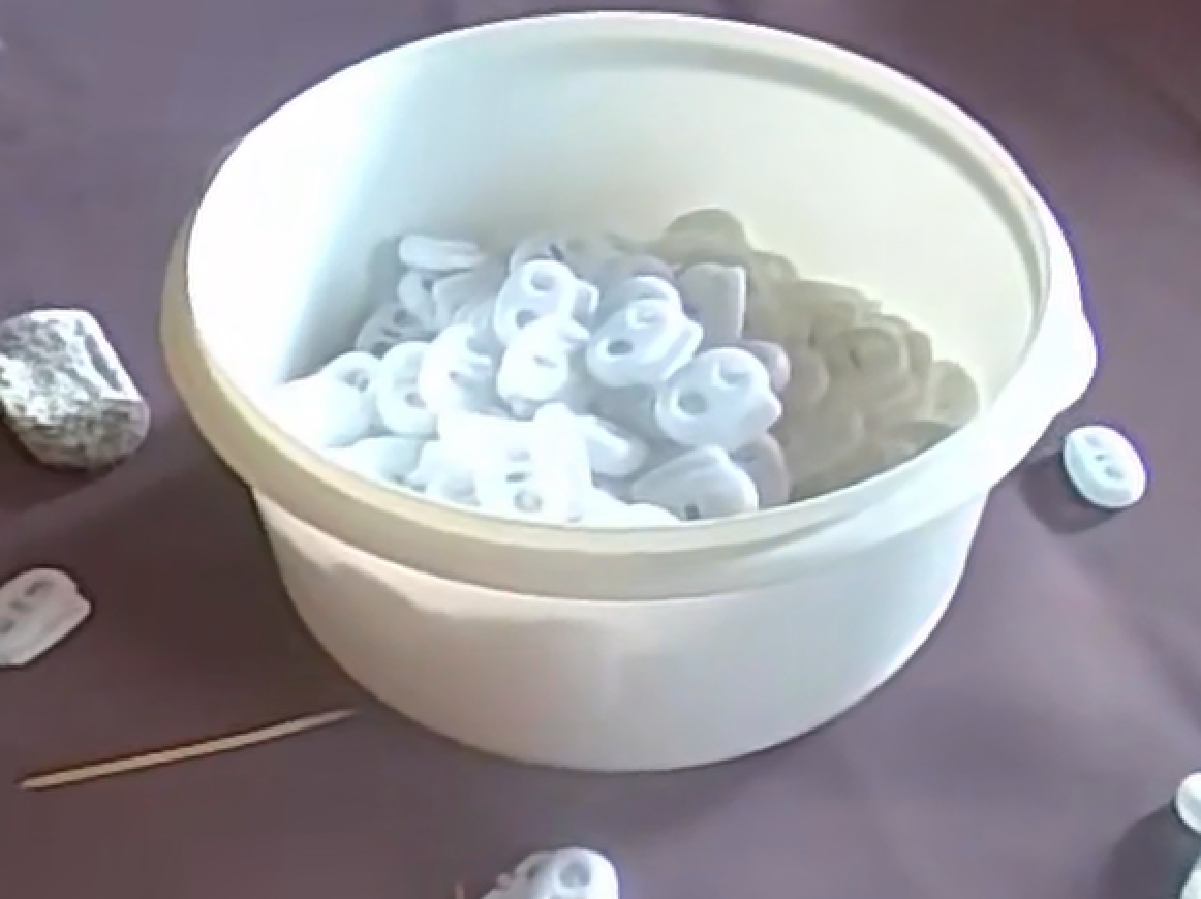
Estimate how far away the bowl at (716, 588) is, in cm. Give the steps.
Edges: (164, 363), (1095, 363)
Actual span ≈ 18.7 cm
Apparent span = 1095 - 164 = 931 px
Focal length ≈ 1560 px
Depth = focal length * actual span / apparent span = 1560 * 18.7 / 931 = 31.3 cm
